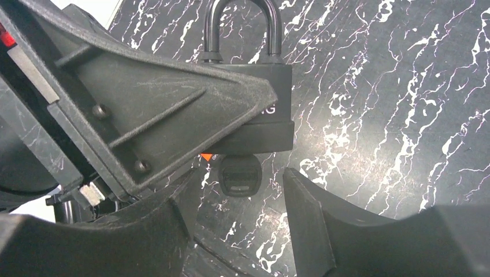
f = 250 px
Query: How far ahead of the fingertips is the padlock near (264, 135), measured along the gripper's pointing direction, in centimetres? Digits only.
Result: 0.8
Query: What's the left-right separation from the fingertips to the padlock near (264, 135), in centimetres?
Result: 1.2 right
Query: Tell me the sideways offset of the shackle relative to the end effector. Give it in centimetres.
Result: 1.5 left
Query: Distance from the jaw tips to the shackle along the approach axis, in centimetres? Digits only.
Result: 3.5
